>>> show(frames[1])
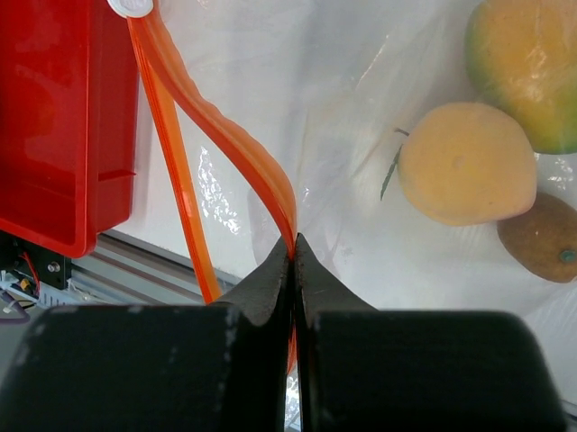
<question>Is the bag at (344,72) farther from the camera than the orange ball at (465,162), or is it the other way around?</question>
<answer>The bag.</answer>
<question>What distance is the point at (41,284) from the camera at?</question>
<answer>0.432 m.</answer>
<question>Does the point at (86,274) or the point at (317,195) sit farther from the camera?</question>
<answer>The point at (86,274).</answer>
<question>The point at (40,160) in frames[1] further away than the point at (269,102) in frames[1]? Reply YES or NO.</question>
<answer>YES.</answer>
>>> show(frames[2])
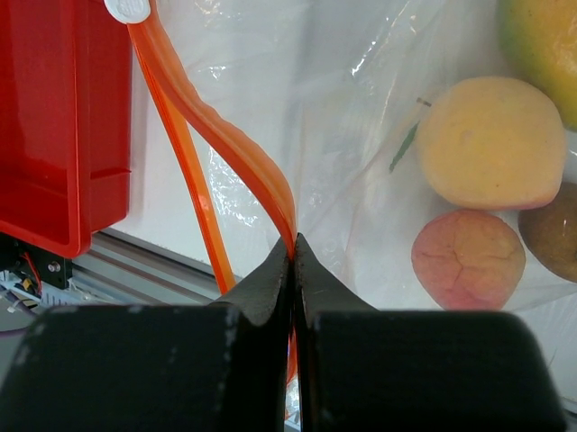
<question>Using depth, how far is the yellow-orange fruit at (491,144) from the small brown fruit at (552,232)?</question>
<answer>0.078 m.</answer>
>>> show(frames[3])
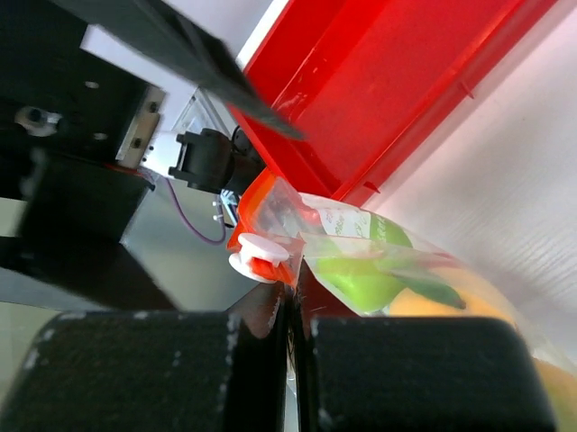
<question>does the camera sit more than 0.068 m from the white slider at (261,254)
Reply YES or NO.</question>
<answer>YES.</answer>
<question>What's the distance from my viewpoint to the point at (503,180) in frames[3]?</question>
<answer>0.343 m.</answer>
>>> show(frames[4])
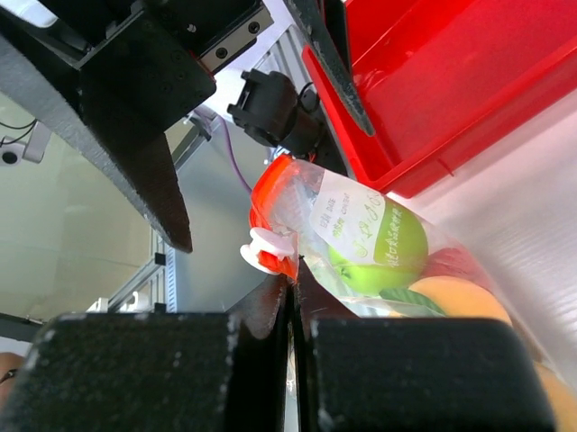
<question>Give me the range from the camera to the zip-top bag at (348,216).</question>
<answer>0.193 m.</answer>
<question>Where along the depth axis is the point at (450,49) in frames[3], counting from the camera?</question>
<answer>0.388 m.</answer>
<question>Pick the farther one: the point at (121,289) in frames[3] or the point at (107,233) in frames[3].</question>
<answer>The point at (107,233) in frames[3].</answer>
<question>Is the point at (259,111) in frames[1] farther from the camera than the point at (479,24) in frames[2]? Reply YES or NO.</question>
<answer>YES.</answer>
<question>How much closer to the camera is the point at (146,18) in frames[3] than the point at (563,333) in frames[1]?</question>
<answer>0.164 m.</answer>
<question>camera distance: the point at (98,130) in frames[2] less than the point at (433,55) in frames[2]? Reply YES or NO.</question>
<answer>NO.</answer>
